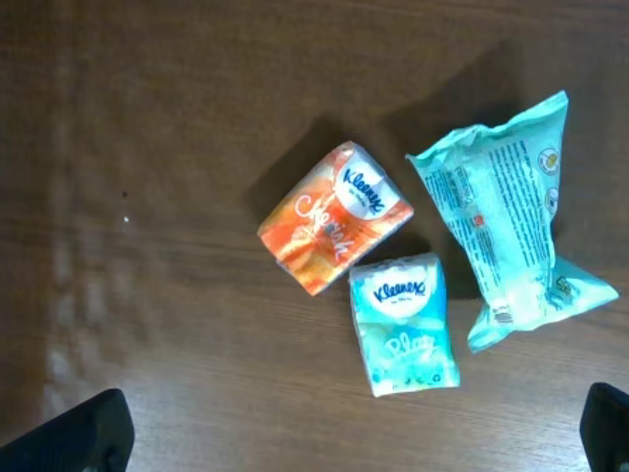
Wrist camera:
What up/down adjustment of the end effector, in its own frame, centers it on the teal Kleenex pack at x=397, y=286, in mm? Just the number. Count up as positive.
-56
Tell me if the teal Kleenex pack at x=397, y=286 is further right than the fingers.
Yep.
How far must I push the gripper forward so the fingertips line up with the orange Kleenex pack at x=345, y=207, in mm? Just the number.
165
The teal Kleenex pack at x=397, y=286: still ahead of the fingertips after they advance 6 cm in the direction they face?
Yep.
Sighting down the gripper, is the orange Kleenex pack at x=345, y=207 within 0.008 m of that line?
Nope.
